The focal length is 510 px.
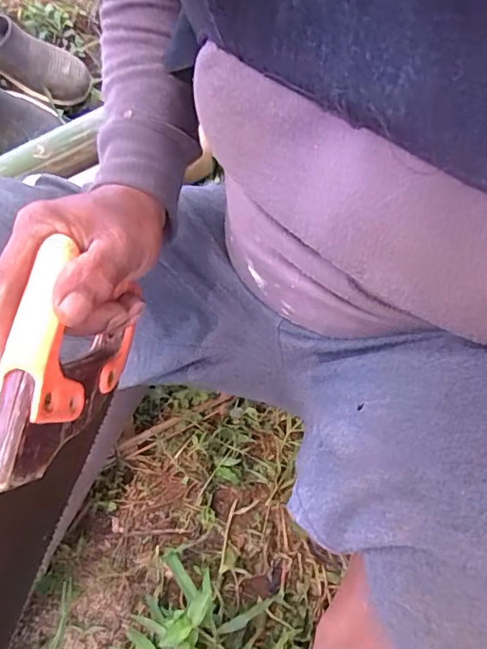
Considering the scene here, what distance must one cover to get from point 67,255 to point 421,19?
0.687 feet

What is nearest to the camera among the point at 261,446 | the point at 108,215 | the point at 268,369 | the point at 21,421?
the point at 21,421

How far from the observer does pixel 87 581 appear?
0.505 meters

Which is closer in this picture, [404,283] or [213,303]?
[404,283]

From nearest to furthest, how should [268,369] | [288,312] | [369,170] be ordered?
[369,170] → [288,312] → [268,369]

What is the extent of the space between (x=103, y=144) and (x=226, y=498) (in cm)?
38.1

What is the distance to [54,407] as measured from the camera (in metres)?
0.285

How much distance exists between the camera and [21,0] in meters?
1.045

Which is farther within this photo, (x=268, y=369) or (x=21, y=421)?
(x=268, y=369)

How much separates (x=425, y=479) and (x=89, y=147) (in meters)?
0.771

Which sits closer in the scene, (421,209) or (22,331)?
(421,209)

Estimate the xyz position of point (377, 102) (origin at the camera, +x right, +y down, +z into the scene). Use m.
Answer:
(0.046, -0.076, 0.185)

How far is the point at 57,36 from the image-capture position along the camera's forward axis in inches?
41.68

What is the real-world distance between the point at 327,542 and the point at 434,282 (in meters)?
0.127

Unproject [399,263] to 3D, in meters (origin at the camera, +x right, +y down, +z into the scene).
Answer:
(0.064, -0.024, 0.213)

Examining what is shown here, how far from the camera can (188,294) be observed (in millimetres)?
421

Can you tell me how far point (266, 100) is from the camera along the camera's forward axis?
0.769 feet

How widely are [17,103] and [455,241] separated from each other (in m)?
0.902

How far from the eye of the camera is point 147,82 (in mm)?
361

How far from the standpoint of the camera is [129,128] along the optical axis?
351mm

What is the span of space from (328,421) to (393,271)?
10.8 cm

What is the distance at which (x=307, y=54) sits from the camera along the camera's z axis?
0.201 metres

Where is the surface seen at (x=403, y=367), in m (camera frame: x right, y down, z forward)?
(0.081, 0.023, 0.256)
